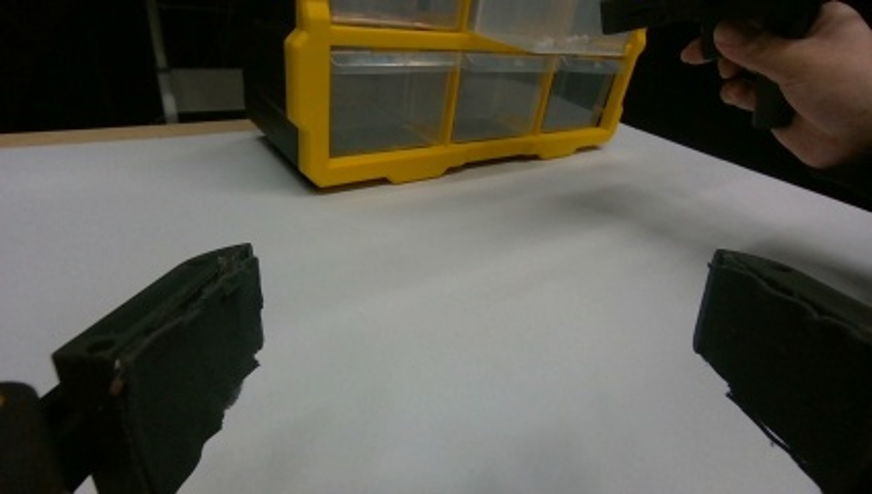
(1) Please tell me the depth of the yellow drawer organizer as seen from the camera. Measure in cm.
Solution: 33.3 cm
